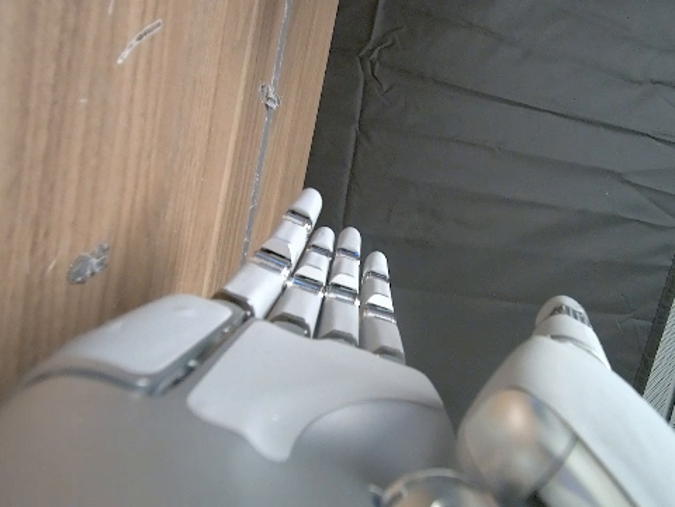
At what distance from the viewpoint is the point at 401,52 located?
1.973 ft

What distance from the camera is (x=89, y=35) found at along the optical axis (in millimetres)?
145

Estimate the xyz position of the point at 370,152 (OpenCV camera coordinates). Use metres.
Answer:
(0.069, -0.183, 0.622)

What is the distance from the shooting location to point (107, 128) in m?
0.163

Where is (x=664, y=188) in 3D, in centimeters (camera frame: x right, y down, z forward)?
(71.5, -13.4, 59.4)

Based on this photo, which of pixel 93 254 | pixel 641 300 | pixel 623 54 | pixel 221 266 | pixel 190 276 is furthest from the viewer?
pixel 641 300

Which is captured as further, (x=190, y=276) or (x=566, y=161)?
(x=566, y=161)

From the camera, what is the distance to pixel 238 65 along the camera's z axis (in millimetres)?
275

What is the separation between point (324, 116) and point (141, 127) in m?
0.480

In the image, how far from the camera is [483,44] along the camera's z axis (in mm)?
591

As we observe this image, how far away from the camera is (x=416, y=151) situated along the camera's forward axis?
617mm

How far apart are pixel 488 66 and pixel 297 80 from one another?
401 mm

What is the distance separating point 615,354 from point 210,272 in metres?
0.861

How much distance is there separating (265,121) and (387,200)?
0.327 m

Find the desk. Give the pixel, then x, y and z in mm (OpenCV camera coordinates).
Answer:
[96,168], at (-108, -35, 161)

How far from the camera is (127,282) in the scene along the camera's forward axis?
0.648 ft

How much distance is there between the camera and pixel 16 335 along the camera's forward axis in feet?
0.460

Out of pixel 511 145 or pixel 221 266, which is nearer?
pixel 221 266
